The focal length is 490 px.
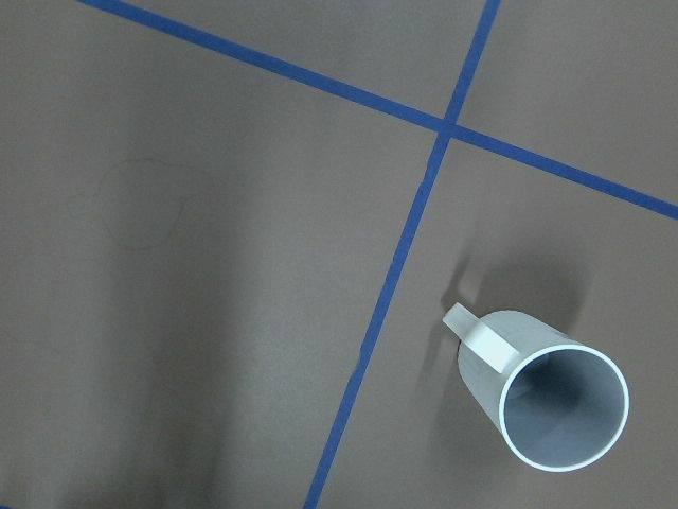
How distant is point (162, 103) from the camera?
13.89 inches

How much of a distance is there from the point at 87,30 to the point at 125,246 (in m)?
0.15

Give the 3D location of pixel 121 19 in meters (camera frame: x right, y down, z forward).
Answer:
(-0.154, -0.164, 0.343)

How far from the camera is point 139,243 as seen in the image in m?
0.37

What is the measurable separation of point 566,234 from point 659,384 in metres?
0.15

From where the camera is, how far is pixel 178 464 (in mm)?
394

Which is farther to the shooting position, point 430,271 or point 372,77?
point 430,271

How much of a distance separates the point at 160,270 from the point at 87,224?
62 mm

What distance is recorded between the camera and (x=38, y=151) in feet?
1.16

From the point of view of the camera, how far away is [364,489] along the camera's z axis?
407 millimetres

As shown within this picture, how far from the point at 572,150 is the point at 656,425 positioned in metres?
0.25

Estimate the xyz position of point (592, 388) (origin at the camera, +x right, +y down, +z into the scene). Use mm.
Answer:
(173, 93, 334)

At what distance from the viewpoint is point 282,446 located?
39.7cm

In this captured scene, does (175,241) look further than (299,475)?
No

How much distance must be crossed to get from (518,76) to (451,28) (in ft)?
0.20

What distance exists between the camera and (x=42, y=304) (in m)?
0.37

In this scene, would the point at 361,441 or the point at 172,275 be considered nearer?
the point at 172,275

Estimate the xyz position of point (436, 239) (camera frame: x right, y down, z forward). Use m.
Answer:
(0.075, -0.011, 0.380)

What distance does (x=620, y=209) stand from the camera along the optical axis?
38.5cm

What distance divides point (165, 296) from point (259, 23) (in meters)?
0.21

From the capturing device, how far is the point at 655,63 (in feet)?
1.21
